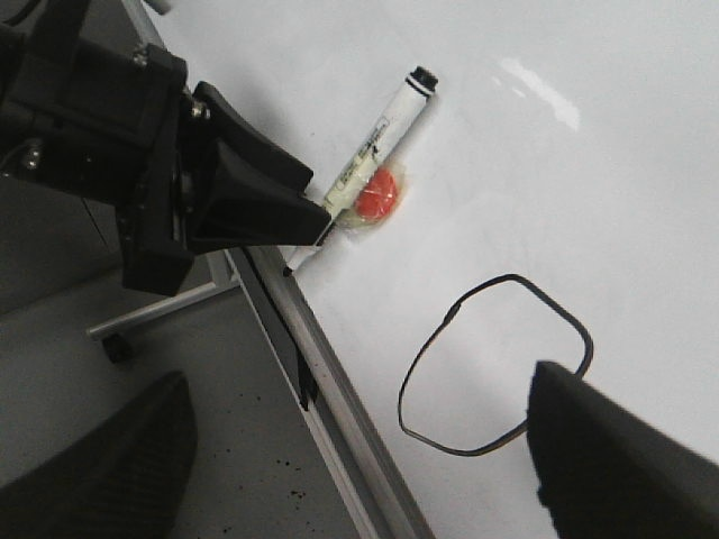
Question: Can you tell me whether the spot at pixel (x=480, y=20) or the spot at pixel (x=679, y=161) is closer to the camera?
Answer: The spot at pixel (x=679, y=161) sits closer.

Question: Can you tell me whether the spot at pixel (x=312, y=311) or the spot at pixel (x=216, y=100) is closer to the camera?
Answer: The spot at pixel (x=216, y=100) sits closer.

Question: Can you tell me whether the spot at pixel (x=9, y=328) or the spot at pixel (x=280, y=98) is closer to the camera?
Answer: The spot at pixel (x=280, y=98) sits closer.

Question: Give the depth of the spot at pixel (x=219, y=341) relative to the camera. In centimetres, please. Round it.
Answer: The camera is 126 cm from the spot at pixel (x=219, y=341).

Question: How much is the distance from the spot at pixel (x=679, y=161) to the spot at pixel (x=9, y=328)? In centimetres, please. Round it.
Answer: Somewhere around 141 cm.

